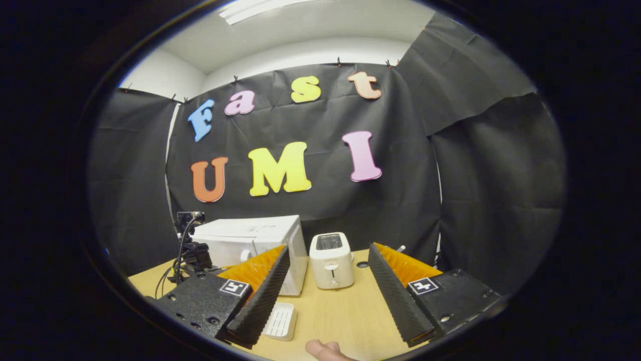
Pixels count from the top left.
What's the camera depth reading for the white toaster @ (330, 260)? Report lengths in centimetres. 41.8cm
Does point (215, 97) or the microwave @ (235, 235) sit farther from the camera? point (215, 97)
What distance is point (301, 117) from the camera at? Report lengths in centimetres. 87.9cm
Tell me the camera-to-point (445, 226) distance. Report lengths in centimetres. 68.6cm
